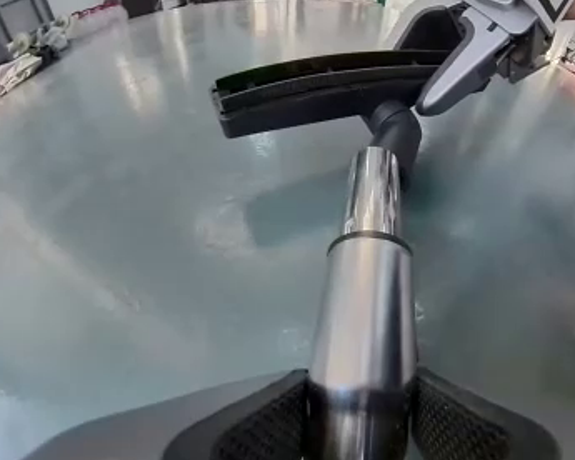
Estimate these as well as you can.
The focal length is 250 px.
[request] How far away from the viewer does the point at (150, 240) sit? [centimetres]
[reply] roughly 19.1 cm
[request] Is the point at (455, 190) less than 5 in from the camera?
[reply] no
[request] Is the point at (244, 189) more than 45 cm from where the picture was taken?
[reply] no
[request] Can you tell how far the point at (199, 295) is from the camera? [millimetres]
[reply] roughly 160 mm
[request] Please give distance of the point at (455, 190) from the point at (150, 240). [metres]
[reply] roughly 0.265 m
